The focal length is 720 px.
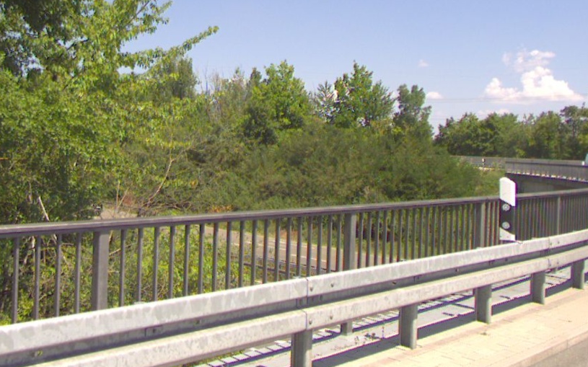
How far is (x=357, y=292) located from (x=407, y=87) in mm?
36862

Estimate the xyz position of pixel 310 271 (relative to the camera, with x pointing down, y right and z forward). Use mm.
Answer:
(4810, 806, 42369)

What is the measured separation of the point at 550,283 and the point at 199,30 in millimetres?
7970

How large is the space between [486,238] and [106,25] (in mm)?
7777

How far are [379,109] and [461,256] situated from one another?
77.1 meters

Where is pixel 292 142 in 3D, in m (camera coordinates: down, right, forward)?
(-4.09, -0.31, 74.68)

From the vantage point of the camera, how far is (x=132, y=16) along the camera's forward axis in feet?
44.8

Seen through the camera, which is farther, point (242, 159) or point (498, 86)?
point (242, 159)

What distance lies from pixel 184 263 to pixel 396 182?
61.5 meters

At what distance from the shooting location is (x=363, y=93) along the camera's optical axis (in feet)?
266

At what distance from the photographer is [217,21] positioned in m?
13.8

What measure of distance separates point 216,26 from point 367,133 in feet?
201

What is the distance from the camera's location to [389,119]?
77.6m

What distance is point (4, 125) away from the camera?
7.48m

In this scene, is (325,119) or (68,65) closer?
(68,65)

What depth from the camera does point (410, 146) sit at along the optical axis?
7111 centimetres

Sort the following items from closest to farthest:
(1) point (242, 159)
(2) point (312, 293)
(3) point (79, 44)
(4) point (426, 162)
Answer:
(3) point (79, 44)
(2) point (312, 293)
(4) point (426, 162)
(1) point (242, 159)

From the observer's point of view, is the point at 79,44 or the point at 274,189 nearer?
the point at 79,44

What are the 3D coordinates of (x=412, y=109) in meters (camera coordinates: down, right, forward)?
(-6.99, 11.06, 73.34)

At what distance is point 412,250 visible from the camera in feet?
21.7

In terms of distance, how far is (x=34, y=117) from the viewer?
7732 millimetres

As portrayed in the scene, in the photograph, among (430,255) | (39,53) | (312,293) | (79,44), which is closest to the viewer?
(430,255)

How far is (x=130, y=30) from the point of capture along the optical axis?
12675mm
